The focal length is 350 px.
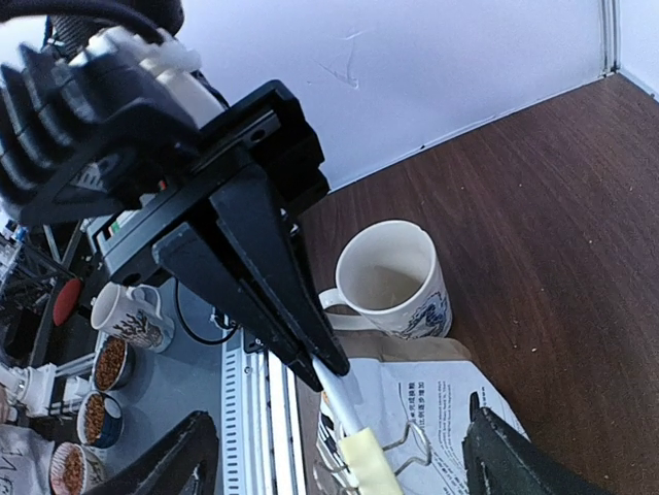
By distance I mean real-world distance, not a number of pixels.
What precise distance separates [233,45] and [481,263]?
46.4cm

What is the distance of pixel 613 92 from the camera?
43.5 centimetres

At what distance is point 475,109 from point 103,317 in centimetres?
73.9

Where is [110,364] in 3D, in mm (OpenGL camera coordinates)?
(-446, -237, -570)

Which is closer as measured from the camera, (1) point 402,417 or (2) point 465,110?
(1) point 402,417

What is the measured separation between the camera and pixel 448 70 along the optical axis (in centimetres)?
50.8

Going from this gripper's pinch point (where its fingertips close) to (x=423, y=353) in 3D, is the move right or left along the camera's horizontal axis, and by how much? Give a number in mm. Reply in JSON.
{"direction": "right", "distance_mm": 41}

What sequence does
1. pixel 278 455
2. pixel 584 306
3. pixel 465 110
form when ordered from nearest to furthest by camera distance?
1. pixel 584 306
2. pixel 278 455
3. pixel 465 110

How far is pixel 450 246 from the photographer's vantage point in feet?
1.440

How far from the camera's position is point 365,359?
142 mm

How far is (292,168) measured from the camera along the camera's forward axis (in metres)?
0.146

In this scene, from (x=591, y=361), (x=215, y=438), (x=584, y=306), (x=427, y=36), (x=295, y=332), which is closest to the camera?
(x=215, y=438)

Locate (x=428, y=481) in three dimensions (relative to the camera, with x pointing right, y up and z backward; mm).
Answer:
(37, -92, -112)

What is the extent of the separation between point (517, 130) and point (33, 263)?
387.1cm

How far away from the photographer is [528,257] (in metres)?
0.378

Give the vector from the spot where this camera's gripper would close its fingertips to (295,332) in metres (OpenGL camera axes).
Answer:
(-0.015, 0.025, -0.024)

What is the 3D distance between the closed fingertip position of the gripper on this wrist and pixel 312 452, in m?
0.334

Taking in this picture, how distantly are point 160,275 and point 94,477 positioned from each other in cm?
59.8

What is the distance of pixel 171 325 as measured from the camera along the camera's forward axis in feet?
1.935

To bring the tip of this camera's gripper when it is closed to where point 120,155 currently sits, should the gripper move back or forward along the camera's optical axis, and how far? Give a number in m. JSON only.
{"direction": "back", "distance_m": 0.035}

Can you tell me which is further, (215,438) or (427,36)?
(427,36)

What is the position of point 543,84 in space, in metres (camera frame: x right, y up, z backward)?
(0.385, 0.297, -0.519)

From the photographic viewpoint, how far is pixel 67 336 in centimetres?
235.5

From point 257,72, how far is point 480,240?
408mm

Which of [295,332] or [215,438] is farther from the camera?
[295,332]

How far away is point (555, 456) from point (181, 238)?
1.192 ft

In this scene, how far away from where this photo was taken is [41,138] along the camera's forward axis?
0.035 meters
